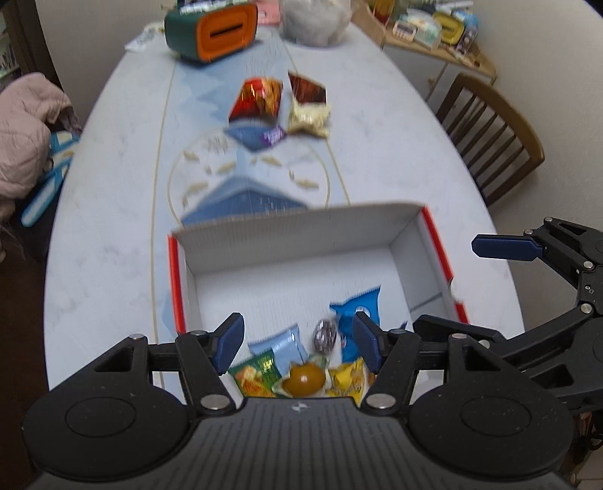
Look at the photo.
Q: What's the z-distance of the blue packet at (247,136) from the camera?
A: 452 mm
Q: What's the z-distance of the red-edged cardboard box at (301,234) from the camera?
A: 311 mm
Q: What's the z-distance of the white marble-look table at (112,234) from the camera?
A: 345 mm
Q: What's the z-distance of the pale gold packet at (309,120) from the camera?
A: 438 mm
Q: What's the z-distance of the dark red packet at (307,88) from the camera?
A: 446 mm
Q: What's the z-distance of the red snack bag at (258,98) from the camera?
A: 428 mm
